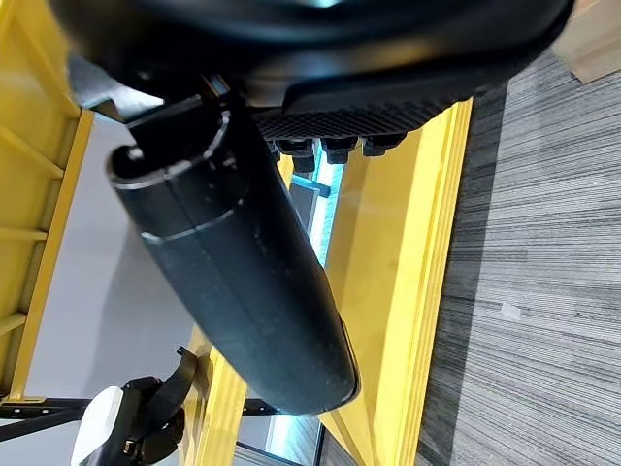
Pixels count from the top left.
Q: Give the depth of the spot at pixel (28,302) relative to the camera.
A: ~19.4 in
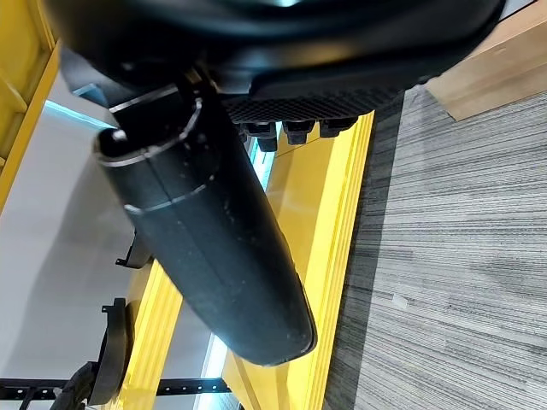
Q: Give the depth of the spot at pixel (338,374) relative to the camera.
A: ~30.4 in
